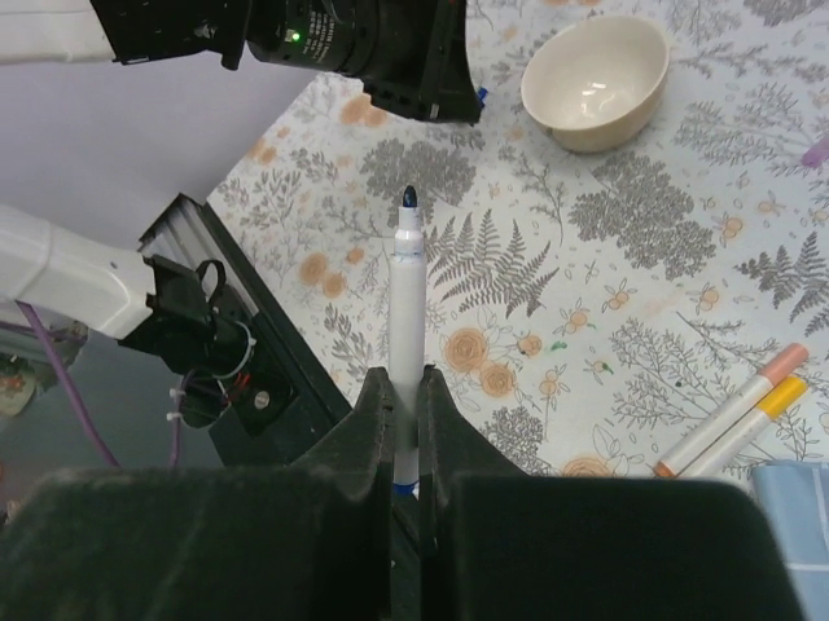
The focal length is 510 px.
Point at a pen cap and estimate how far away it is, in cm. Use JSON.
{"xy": [793, 387], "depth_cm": 31.7}
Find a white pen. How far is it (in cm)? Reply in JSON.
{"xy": [407, 265], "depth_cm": 11.9}
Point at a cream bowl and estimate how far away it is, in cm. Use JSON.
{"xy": [593, 80], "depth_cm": 45.4}
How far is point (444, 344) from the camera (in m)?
0.456
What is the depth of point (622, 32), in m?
0.422
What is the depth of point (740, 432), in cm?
32.2
